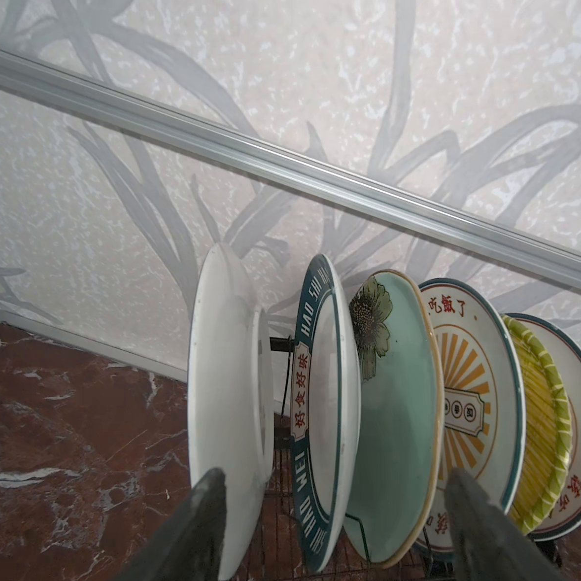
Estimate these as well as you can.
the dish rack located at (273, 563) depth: 0.415 m.
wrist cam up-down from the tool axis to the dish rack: 0.379 m down.
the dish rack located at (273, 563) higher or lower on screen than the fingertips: Lower.
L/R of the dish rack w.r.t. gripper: Left.
